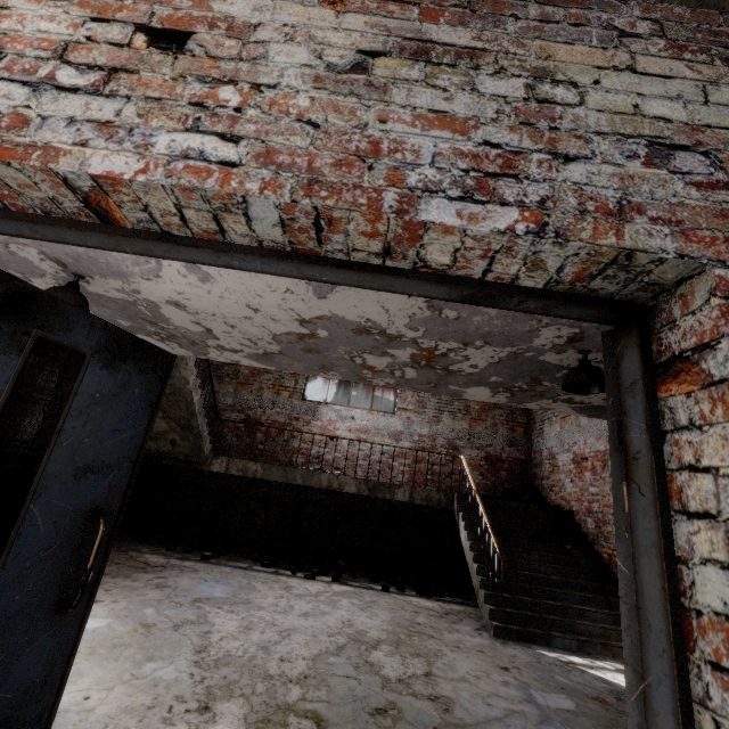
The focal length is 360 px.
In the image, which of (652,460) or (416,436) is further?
(416,436)

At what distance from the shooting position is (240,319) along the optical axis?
4191mm

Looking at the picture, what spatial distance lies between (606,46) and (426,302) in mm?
2152

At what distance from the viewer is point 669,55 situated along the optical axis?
3.62 ft

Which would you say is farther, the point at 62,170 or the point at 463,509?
the point at 463,509

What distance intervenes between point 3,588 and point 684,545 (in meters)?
2.30

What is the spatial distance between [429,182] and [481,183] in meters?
0.13

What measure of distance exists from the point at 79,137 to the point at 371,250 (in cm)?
79

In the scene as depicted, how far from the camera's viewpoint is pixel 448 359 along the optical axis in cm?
440

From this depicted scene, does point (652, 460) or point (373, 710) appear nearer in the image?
point (652, 460)

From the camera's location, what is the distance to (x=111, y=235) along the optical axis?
108cm

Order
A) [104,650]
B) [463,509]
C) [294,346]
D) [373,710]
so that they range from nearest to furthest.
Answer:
1. [373,710]
2. [104,650]
3. [294,346]
4. [463,509]

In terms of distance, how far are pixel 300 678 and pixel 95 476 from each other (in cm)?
262

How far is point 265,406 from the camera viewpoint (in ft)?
32.1

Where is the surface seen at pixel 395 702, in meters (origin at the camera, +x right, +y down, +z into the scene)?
(0.26, 2.75, 2.97)

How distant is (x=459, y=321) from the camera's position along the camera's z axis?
346cm

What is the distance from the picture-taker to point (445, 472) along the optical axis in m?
9.39

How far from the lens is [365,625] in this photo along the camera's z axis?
4.53 m

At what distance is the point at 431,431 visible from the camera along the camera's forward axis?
31.9 feet

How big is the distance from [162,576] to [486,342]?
545 centimetres

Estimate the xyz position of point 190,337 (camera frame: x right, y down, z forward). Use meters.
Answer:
(-2.42, -0.37, 5.07)

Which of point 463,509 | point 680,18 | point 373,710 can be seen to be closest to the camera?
point 680,18

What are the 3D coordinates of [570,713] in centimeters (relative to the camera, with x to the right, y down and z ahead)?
(182, 308, 322)
